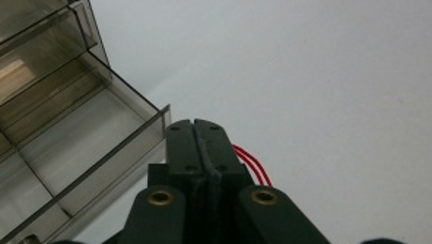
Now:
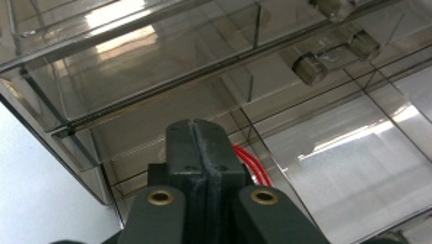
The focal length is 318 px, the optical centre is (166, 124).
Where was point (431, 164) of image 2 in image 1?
[54, 201]
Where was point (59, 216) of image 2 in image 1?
out of view
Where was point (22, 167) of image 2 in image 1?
out of view
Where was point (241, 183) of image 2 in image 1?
on the gripper
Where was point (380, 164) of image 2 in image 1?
[18, 210]
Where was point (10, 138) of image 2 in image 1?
out of view
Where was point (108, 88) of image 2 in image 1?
out of view
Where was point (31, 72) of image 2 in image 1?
out of view
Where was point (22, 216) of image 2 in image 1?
out of view
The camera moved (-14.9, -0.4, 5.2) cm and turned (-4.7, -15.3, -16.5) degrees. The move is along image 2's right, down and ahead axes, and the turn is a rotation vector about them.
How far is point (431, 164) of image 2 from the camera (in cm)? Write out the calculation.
Match in image 1: (54, 201)
Lens distortion: small
Corrected for the turn = (54, 201) rotated by (4.7, 15.3, 16.5) degrees = (131, 150)
Parallax in x = 131 − 431 = -300 px
Pixels from centre = 131 − 166 = -35 px
Depth = (focal length × move right − pixels from centre × move ahead) / parallax = (318 × (-14.9) − (-35) × 5.2) / (-300) = (-4738.2 − (-182)) / (-300) = -4556.2 / (-300) = 15.2 cm
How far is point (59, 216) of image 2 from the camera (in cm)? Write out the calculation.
Match in image 1: out of view, so can't triangulate
Depth ≈ 16.8 cm
